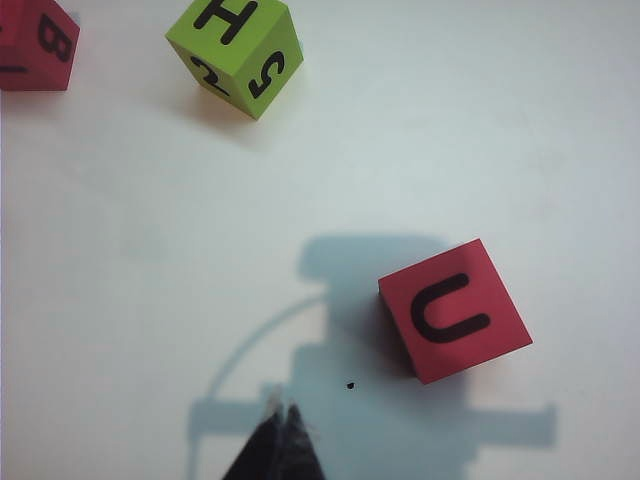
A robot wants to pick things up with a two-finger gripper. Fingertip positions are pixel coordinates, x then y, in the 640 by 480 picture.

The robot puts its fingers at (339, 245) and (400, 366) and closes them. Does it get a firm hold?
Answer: No

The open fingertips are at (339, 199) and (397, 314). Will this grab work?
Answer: No

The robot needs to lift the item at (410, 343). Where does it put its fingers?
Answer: [[376, 342], [512, 287]]

